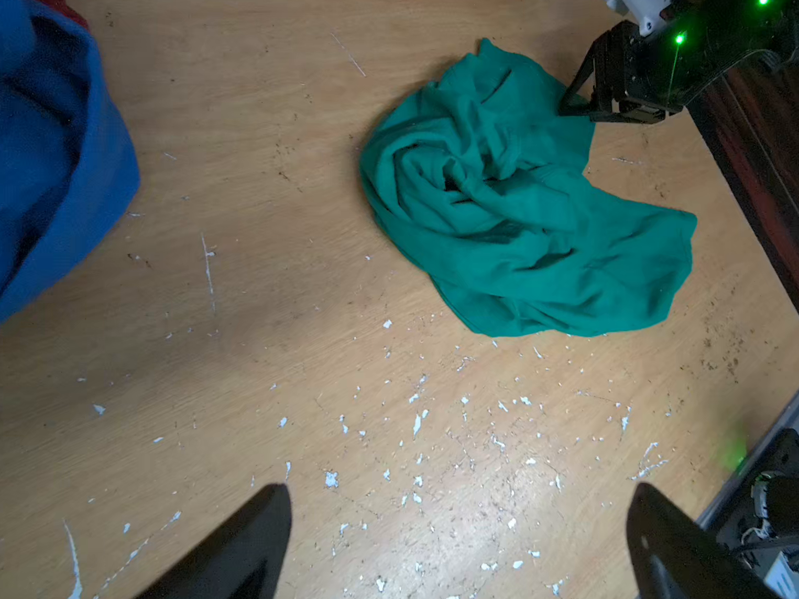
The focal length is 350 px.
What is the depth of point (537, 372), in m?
0.346
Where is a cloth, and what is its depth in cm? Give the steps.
Pixel: (538, 254)
Edges: (407, 99), (638, 328)
Size in the image = √((638 − 407)² + (328 − 99)²) = 325 px
Physical size ≈ 32.4 cm
Distance = focal length × physical size ÷ size in the image = 350 × 32.4 ÷ 325 = 34.9 cm
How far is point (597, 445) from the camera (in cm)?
34.9
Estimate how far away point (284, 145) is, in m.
0.305
